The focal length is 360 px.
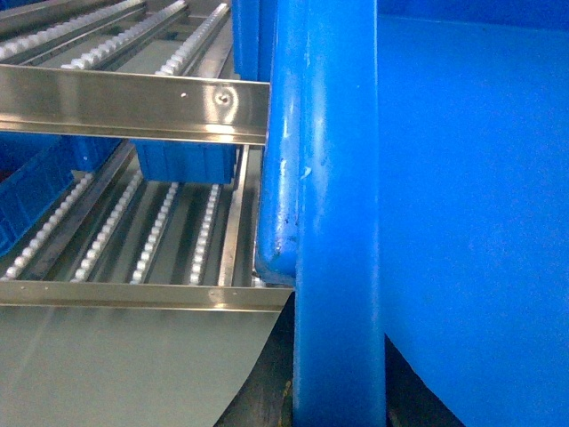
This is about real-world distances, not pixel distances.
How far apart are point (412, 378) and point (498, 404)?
7.04 inches

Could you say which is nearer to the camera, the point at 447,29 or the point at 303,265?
the point at 303,265

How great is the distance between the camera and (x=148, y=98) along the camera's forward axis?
0.502 m

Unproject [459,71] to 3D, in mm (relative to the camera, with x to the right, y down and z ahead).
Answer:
(118, -107, 255)

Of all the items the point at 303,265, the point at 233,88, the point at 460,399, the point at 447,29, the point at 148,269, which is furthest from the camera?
the point at 148,269

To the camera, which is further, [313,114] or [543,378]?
[543,378]

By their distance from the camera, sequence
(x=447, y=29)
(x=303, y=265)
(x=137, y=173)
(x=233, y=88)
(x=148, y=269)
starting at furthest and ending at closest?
(x=137, y=173) > (x=148, y=269) > (x=233, y=88) > (x=447, y=29) > (x=303, y=265)

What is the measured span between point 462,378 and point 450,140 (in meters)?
0.149

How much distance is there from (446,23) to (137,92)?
1.325 ft

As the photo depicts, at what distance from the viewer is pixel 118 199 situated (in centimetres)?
125.4

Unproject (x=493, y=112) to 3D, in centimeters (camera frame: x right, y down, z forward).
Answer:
(14.0, -7.6, 25.0)

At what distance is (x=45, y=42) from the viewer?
74.9 cm

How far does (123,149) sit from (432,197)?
1508 millimetres

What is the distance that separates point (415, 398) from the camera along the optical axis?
6.7 centimetres

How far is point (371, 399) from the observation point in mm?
60

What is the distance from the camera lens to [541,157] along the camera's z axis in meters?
0.247

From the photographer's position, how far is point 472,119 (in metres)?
0.247

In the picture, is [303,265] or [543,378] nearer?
[303,265]

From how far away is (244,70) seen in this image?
52.9 centimetres

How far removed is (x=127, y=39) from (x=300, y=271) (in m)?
0.930

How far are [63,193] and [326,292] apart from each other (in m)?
1.426

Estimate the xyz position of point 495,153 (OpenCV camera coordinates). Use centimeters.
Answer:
(13.7, -4.6, 24.4)

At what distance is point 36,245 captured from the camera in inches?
41.11
